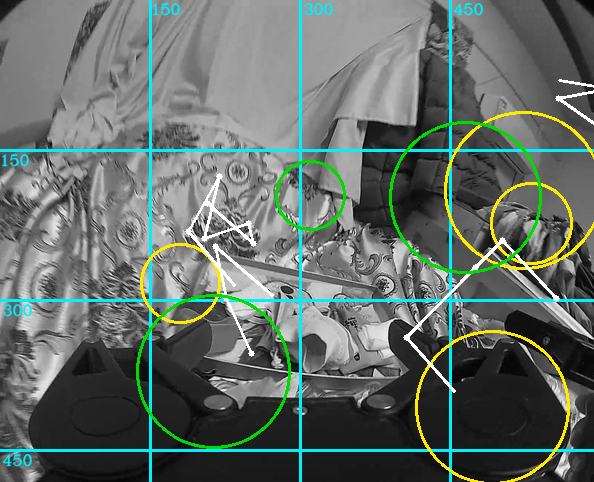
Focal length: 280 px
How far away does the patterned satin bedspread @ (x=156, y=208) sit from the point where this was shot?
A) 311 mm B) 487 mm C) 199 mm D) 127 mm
B
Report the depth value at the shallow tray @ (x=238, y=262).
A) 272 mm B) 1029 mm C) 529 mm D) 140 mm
C
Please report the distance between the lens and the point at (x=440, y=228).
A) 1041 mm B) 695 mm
B
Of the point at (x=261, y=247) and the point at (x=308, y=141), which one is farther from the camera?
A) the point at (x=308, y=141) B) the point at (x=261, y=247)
A
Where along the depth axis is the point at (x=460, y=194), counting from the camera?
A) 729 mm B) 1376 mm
A
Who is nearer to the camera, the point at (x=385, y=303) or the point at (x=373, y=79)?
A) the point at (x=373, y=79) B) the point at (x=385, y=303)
B
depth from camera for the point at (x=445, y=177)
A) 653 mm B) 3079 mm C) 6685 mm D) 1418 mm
A
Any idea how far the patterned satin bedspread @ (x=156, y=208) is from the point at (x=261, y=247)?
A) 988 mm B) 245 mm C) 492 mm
B
